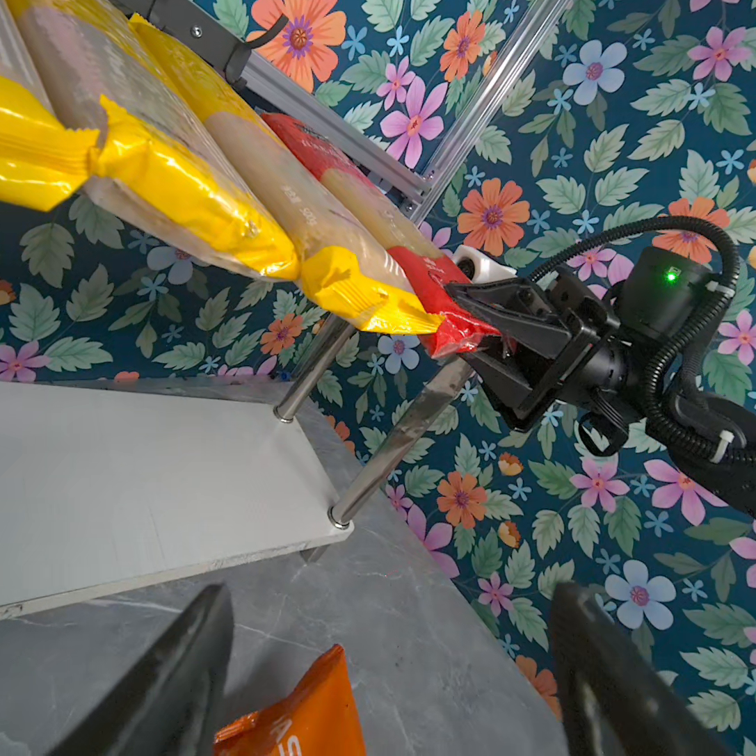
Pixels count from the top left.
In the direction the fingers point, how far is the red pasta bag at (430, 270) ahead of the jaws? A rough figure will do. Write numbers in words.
Two hundred twelve millimetres
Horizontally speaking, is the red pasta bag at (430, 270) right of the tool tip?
Yes
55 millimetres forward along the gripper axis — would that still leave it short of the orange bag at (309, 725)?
Yes
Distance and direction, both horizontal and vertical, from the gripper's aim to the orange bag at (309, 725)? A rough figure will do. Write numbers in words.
Left by seventy millimetres and down by three hundred eighteen millimetres
